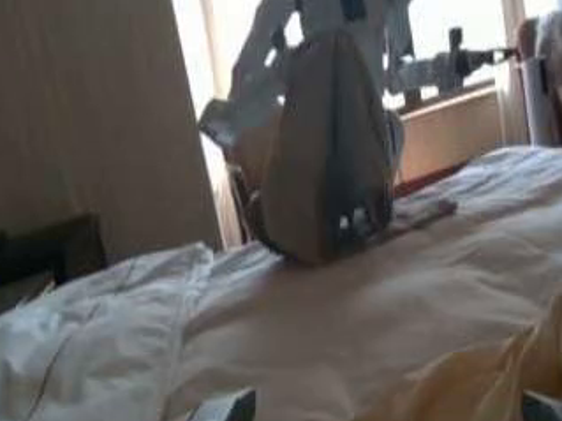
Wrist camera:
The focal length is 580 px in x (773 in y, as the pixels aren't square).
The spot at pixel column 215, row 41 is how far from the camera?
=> It's roughly 437.0 cm from the lens.
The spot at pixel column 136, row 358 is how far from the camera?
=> It's roughly 95.5 cm from the lens.
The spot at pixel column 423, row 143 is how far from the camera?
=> It's roughly 450.3 cm from the lens.
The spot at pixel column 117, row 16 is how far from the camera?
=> It's roughly 334.6 cm from the lens.
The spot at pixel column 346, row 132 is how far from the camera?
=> It's roughly 129.1 cm from the lens.
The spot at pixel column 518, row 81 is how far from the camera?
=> It's roughly 426.5 cm from the lens.
